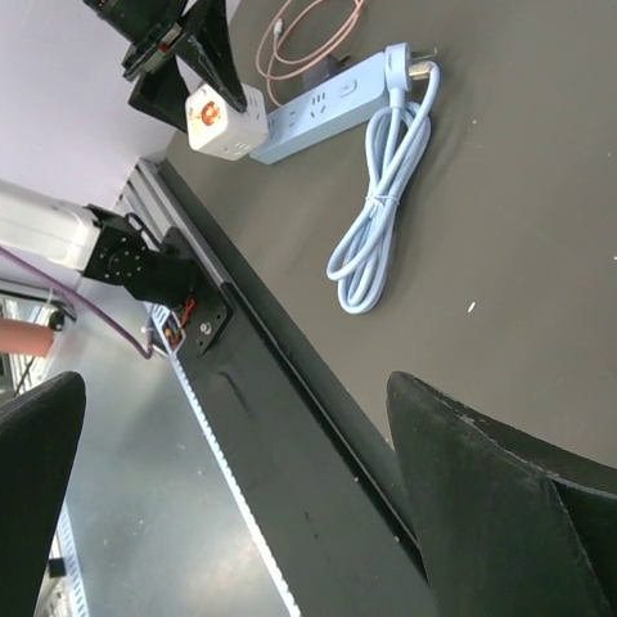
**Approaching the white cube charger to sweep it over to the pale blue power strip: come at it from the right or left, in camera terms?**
left

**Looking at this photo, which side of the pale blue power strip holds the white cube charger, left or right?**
left

